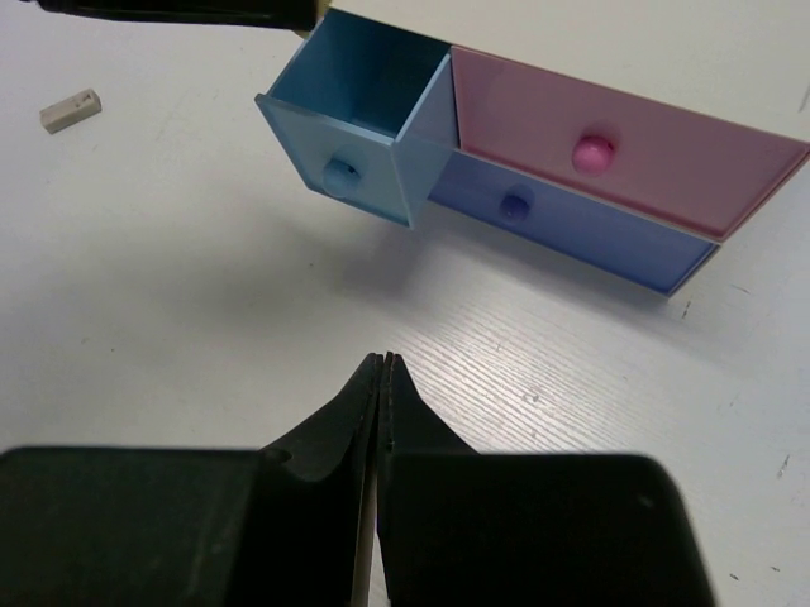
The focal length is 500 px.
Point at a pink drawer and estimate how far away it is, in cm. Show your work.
Position in the image: (608, 146)
Edges: (457, 107), (770, 194)
Size in the image = sqrt((770 - 457)**2 + (194 - 107)**2) = 325 px
Physical size ~ 14.8 cm
Depth = focal length * physical size / size in the image = 500 * 14.8 / 325 = 22.8 cm
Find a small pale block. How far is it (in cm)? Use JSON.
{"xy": [70, 110], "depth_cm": 46.4}
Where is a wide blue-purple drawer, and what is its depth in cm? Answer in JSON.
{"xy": [570, 228], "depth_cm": 31.1}
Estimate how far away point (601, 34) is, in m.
0.212
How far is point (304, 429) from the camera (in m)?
0.091
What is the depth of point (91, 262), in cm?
41.1
